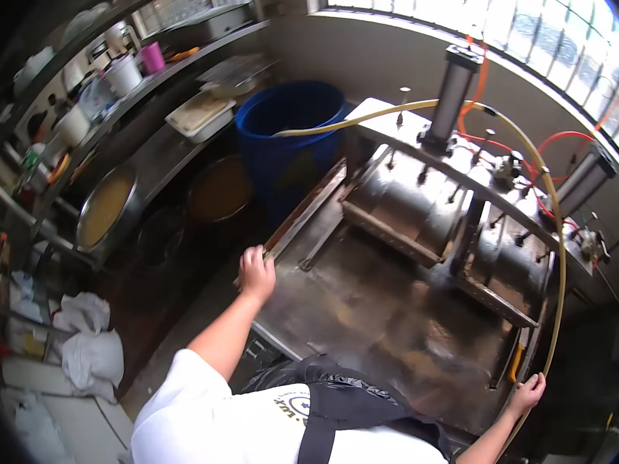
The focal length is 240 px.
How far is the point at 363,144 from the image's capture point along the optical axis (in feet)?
2.855

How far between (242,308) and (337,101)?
0.931m

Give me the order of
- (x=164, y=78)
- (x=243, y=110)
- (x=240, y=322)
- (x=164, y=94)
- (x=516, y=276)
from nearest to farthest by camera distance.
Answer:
1. (x=240, y=322)
2. (x=516, y=276)
3. (x=164, y=78)
4. (x=243, y=110)
5. (x=164, y=94)

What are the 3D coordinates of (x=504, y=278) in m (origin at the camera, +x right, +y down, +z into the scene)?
(0.589, 0.139, 0.535)

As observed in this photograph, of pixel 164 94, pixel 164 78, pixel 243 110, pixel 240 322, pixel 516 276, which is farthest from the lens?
pixel 164 94

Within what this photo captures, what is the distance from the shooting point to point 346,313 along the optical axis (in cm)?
65.3

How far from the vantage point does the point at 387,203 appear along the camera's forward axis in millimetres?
702

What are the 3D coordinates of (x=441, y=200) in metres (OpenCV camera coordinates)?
(0.431, -0.104, 0.690)

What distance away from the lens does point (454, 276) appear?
684 mm

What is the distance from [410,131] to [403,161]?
0.631 feet

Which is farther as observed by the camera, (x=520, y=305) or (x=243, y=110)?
(x=243, y=110)

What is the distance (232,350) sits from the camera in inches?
16.43

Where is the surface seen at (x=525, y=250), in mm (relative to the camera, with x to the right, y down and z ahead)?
(726, 59, 554)

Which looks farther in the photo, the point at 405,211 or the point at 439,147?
the point at 405,211

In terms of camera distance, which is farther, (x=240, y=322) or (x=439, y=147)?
(x=439, y=147)

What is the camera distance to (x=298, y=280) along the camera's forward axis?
0.724m

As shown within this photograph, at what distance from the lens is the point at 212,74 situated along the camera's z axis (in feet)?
3.535

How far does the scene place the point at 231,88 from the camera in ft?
3.470

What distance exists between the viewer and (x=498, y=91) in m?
0.840

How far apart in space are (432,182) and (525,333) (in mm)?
676

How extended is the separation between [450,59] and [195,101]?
4.226 ft

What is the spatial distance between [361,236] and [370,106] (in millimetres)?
426

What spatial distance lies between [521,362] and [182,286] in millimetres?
2006
